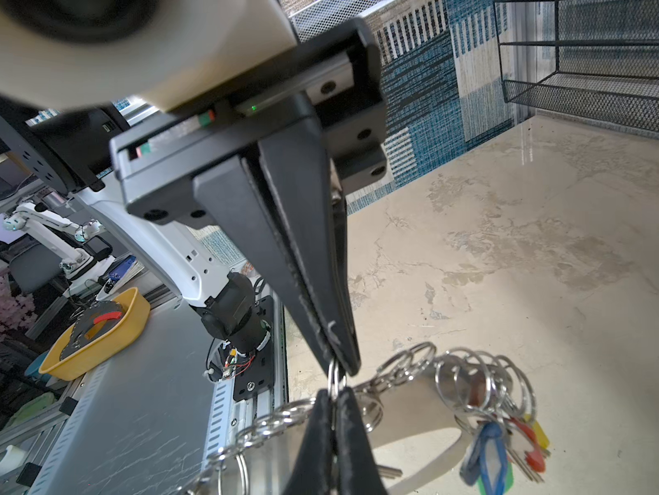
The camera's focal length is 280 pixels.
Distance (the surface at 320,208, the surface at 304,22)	22 in
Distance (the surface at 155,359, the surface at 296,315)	27 in
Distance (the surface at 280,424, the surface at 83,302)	55 in
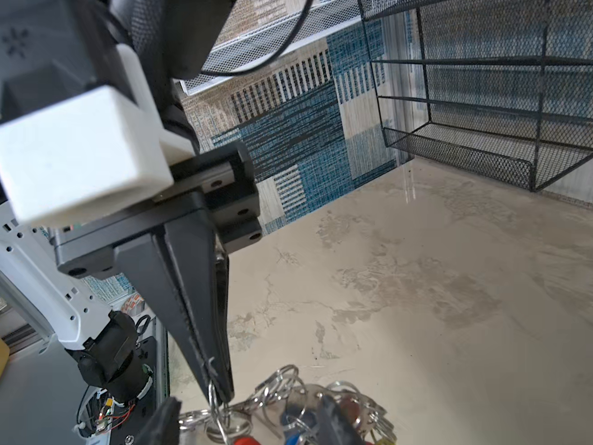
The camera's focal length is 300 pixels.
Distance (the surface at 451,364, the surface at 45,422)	25 in
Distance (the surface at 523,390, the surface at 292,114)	24 in
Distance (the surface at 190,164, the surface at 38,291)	13 in
